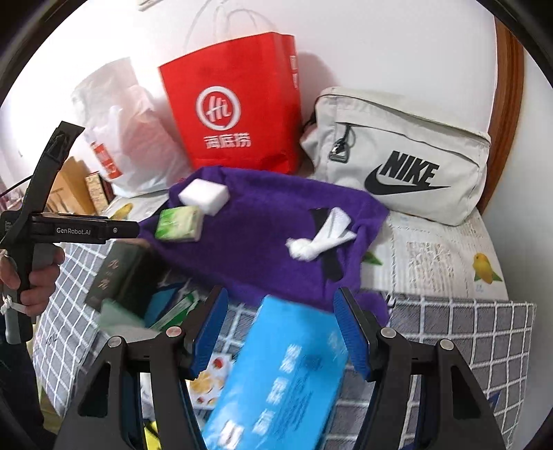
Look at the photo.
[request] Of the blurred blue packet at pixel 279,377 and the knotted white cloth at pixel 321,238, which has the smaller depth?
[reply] blurred blue packet
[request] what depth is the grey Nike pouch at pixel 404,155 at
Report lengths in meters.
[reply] 0.258
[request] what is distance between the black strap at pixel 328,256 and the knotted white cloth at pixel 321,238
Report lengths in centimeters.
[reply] 2.4
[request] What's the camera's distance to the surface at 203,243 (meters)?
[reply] 0.304
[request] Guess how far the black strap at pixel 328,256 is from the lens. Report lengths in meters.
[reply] 0.267
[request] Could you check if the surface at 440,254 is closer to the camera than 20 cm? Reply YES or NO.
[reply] NO
